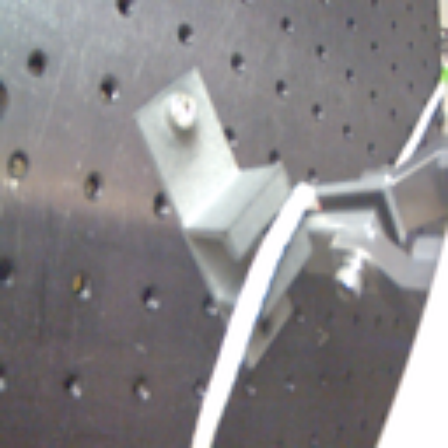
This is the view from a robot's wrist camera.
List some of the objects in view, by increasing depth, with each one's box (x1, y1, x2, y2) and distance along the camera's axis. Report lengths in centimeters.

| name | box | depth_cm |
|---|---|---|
| grey metal bracket | [136, 70, 312, 368] | 11.6 |
| silver screw | [168, 94, 196, 133] | 11.8 |

